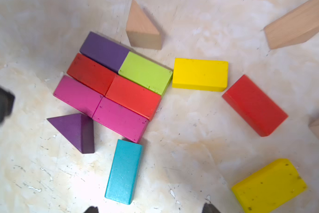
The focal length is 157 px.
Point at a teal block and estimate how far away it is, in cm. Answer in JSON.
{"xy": [123, 171], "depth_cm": 17.3}
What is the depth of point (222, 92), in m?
0.189
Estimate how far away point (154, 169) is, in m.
0.185
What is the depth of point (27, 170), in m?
0.201
